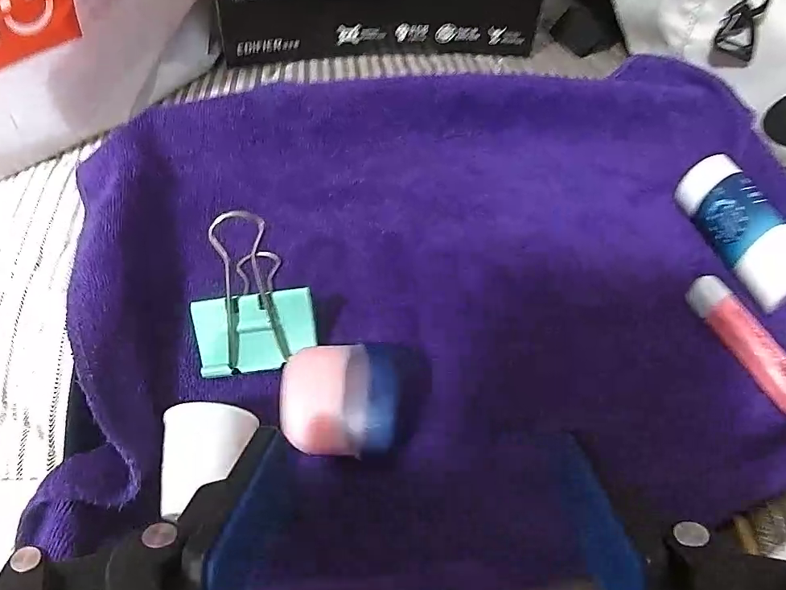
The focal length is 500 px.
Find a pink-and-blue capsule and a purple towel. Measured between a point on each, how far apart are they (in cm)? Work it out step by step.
Pink-and-blue capsule: at (348, 402), depth ≈ 14.0 cm
Purple towel: at (473, 201), depth ≈ 21.5 cm
Gap in the image plane ≈ 8.6 cm
Depth gap = 21.5 - 14.0 = 7.5 cm
Distance = √(gap in the image plane² + depth gap²) = √(8.6² + 7.5²) = 11.4 cm
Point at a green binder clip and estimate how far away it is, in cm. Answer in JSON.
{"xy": [252, 330], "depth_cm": 15.6}
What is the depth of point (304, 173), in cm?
21.3
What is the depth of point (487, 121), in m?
0.23
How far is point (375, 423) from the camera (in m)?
0.14
